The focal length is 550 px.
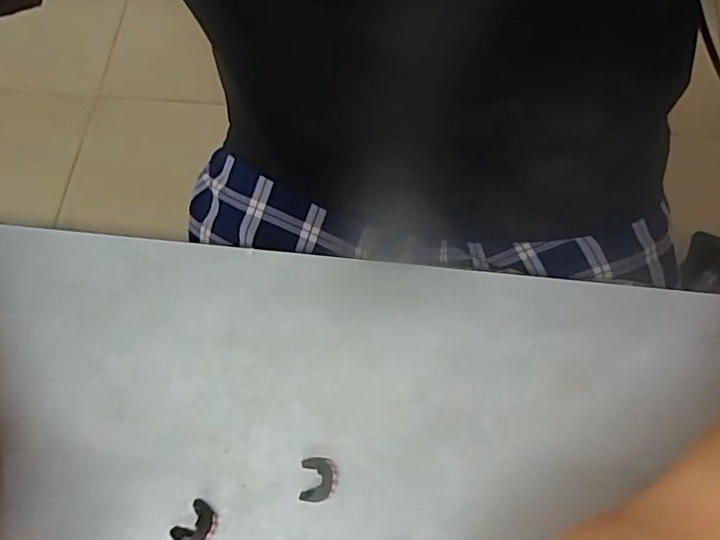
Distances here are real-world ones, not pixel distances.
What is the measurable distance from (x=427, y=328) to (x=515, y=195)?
9.18 inches

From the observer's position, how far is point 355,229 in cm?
45.7

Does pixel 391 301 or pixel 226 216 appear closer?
pixel 391 301

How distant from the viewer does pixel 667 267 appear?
0.433 m

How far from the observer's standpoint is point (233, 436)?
0.224 m

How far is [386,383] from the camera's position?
22.6 cm

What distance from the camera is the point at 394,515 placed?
208 millimetres

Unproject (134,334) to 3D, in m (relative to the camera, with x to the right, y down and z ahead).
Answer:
(-0.096, 0.028, 0.244)

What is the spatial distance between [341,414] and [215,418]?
51 mm

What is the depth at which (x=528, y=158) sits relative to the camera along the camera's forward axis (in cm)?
40.2

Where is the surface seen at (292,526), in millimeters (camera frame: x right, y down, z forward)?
(-25, 98, 211)

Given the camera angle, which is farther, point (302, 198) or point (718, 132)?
point (718, 132)

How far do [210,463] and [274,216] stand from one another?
26.0 centimetres

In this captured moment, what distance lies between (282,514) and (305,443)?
0.089 ft

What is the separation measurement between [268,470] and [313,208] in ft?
0.869

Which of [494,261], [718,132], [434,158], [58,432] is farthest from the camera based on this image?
[718,132]

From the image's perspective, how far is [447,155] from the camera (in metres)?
0.415

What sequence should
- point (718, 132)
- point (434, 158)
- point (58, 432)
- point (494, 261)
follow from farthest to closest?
point (718, 132) > point (494, 261) > point (434, 158) > point (58, 432)

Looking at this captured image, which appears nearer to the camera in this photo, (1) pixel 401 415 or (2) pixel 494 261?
(1) pixel 401 415

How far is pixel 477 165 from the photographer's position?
41.7 cm

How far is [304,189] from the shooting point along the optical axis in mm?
449

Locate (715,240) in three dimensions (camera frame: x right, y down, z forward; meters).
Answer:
(0.619, -0.051, 0.915)

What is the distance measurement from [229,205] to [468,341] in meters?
0.298
